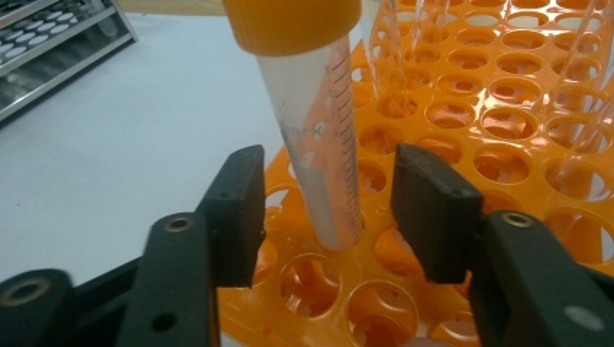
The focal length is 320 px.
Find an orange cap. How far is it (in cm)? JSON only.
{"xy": [280, 26], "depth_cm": 4.6}
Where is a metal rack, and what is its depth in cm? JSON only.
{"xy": [58, 33], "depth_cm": 30.8}
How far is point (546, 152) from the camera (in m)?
0.113
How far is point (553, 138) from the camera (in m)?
0.120
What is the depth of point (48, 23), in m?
0.313
